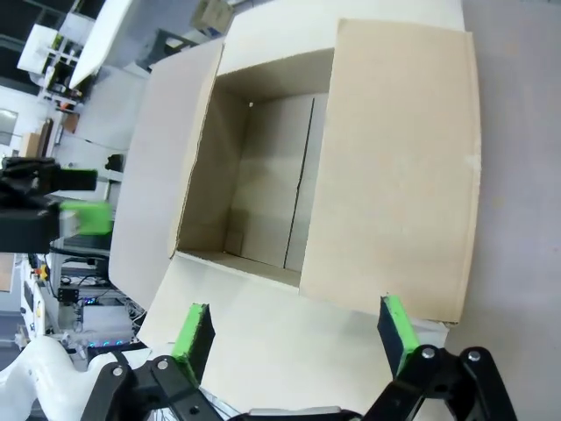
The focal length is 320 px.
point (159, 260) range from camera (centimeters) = 60.0
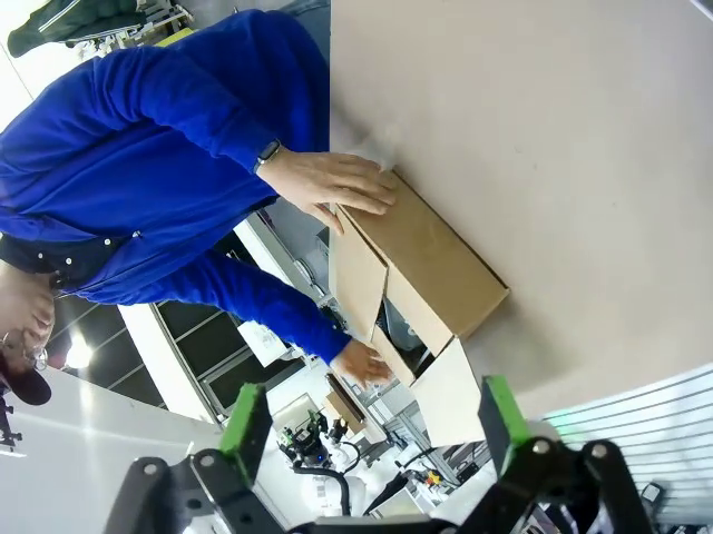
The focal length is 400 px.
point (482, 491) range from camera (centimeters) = 83.2
